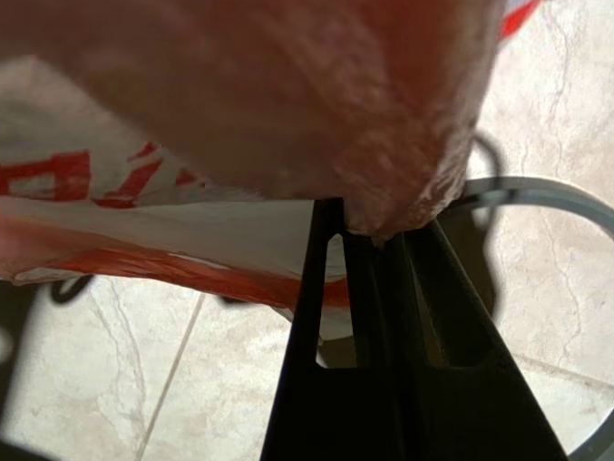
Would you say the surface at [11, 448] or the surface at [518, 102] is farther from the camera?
the surface at [11, 448]

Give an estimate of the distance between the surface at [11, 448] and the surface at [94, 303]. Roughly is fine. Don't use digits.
twelve centimetres

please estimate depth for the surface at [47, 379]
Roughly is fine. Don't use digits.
thirty-seven centimetres

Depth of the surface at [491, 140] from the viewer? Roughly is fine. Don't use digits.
thirty-three centimetres

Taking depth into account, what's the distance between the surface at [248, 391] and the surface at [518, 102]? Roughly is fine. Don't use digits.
twenty-four centimetres

